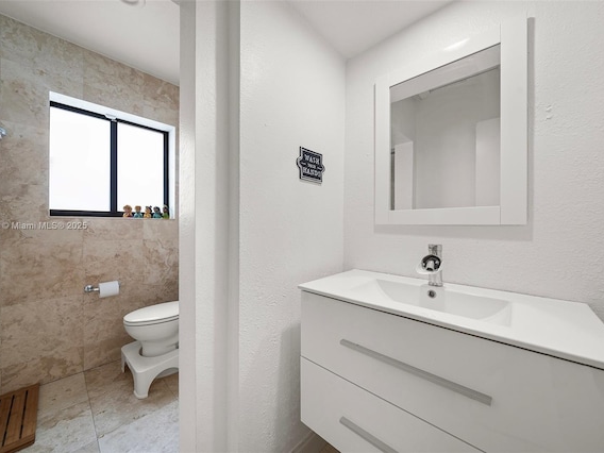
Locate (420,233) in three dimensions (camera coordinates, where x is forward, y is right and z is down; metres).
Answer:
(1.12, 0.55, 0.03)

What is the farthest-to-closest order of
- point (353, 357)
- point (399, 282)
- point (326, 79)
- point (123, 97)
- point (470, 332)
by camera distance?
point (123, 97)
point (326, 79)
point (399, 282)
point (353, 357)
point (470, 332)

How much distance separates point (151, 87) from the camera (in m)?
1.97

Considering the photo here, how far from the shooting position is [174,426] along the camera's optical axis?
124cm

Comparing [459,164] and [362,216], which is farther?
[362,216]

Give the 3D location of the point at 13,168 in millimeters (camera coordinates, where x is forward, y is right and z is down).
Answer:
(1370, -1819, -364)

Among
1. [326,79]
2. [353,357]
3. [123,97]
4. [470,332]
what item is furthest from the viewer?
[123,97]

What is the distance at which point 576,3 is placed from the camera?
0.81 metres

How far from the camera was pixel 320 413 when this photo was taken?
87 cm

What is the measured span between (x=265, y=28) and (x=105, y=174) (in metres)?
1.87

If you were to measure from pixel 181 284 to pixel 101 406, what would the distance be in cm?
125

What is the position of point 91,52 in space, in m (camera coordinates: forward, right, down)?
(1.66, -1.58, -1.30)

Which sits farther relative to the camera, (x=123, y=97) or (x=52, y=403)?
(x=123, y=97)

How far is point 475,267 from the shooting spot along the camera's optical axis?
0.99m

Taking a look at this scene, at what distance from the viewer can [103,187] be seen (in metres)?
1.91

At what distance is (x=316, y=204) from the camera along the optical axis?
119cm

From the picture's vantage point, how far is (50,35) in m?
1.50

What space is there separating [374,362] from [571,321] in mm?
521

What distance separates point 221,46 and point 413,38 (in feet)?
2.95

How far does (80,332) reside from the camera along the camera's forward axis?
5.34 feet

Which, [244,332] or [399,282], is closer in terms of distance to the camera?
[244,332]

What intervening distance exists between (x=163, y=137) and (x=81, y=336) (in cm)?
182

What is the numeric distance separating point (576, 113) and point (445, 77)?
0.47 meters
